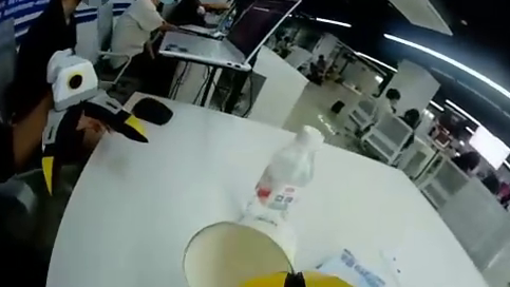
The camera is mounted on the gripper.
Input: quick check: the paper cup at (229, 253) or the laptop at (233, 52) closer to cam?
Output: paper cup
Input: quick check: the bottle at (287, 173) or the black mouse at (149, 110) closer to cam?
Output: bottle
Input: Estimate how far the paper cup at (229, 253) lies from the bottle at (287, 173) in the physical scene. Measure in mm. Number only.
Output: 163
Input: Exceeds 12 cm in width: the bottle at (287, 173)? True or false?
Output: false
